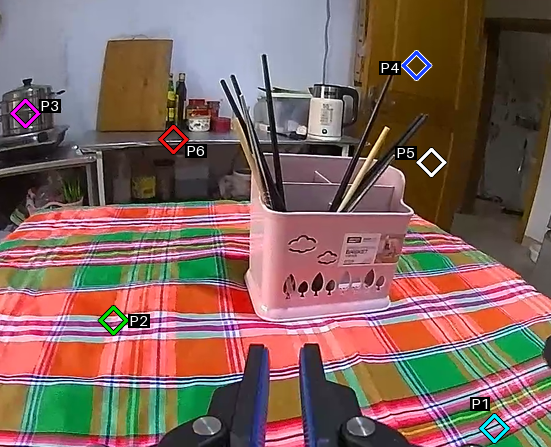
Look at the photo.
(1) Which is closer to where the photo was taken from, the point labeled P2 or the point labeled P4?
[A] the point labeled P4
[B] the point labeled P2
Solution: B
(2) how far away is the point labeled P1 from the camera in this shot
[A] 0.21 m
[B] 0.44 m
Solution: A
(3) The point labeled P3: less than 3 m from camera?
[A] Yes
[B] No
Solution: A
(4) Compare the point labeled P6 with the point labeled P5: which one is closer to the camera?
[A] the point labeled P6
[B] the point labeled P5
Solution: A
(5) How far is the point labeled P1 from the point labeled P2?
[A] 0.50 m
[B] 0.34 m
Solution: B
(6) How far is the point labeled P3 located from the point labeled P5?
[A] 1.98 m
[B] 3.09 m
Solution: A
